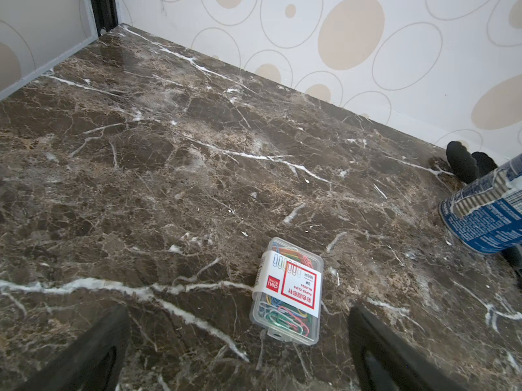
Question: Is the loose case at 287,290 left or right of the gripper, and by how much? Roughly is fine. Answer in a sentence.
Answer: I'd say 4 cm right.

Question: The loose case at 287,290 — how far ahead of the fingertips along the approach axis? Roughly is fine. Tell me briefly.
Answer: 6 cm or so.

